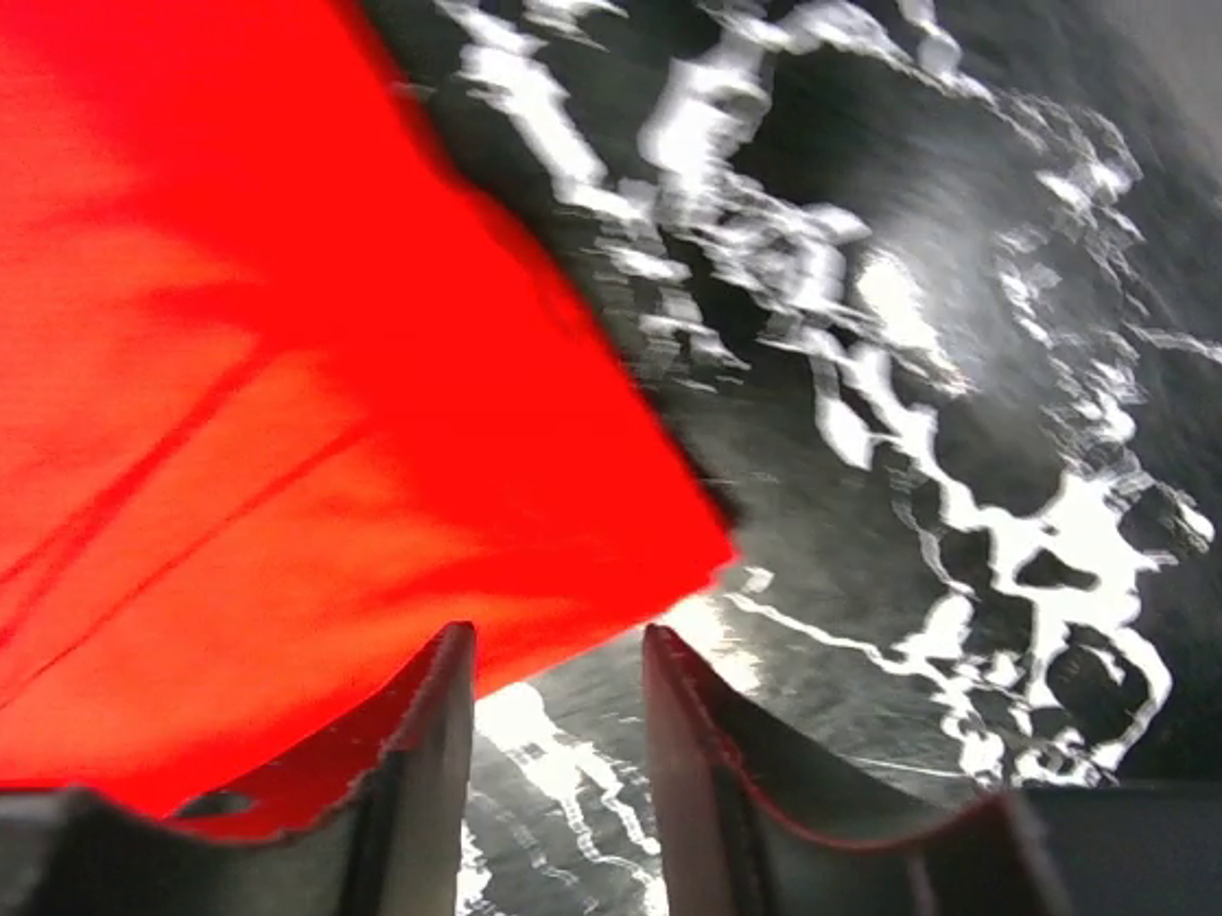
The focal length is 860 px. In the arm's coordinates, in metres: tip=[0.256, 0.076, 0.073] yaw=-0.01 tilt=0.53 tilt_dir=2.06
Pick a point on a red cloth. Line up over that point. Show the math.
Red cloth: at (235, 405)
Where the gripper would land: (627, 521)
Error right in the image ≈ -0.097 m
Error up in the image ≈ 0.024 m
Image right, in the arm's axes = (cos(yaw), sin(yaw)) = (cos(-0.01), sin(-0.01)) = (1.000, -0.010)
Image up, in the arm's axes = (-sin(yaw), cos(yaw)) = (0.010, 1.000)
Move = error right · image right + error up · image up = -0.097 · (1.000, -0.010) + 0.024 · (0.010, 1.000) = (-0.097, 0.025) m
Target = tip + move = (0.256, 0.076) + (-0.097, 0.025) = (0.159, 0.101) m
Distance to move = √((-0.097)² + 0.025²) = 0.100 m
Already lined up (within 0.02 m)? 0.100 ≥ 0.02, so no
